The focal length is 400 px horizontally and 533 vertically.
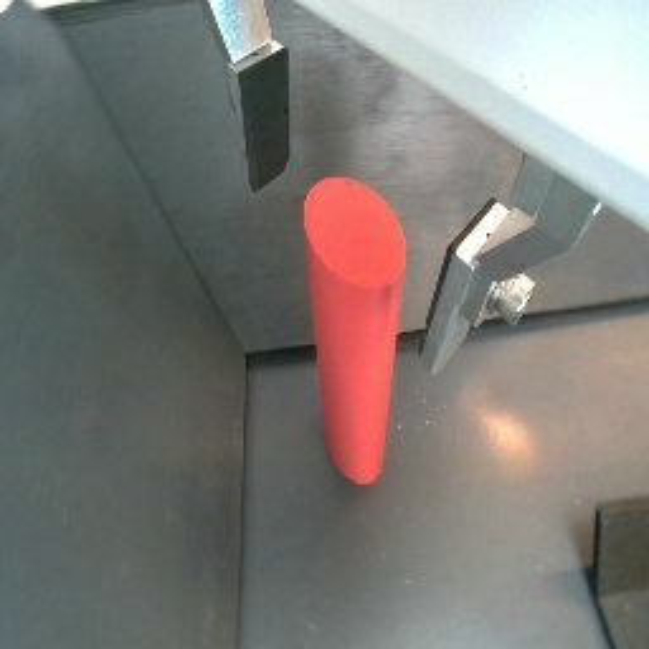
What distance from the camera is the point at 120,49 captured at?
0.950 feet

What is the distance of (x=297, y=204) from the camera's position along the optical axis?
299mm

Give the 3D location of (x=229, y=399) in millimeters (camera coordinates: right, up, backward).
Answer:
(-62, -38, -281)

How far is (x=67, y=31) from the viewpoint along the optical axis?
28.8cm

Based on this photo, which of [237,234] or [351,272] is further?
[237,234]

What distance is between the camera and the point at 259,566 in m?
0.248

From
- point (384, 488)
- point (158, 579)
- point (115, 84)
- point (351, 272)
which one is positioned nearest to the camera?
point (351, 272)

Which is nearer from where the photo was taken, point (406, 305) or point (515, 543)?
point (515, 543)

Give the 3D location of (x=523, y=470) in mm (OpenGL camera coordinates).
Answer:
(139, -72, -264)

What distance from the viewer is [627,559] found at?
21.8cm

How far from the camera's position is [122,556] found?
195 mm

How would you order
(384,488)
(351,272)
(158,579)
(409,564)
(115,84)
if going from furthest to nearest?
(115,84)
(384,488)
(409,564)
(158,579)
(351,272)

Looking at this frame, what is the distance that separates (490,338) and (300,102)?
200mm

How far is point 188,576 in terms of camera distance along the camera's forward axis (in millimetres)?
215

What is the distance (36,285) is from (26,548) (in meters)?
0.101

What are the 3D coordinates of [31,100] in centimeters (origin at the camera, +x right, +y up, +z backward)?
(-18.1, 10.8, -25.0)

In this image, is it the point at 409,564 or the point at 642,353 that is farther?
the point at 642,353

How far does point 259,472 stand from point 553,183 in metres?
0.234

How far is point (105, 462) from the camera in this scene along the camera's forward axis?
0.205 metres

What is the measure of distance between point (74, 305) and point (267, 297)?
12.9 cm

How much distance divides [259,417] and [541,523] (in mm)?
195

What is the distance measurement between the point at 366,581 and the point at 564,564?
4.70 inches

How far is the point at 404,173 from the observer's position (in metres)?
0.297
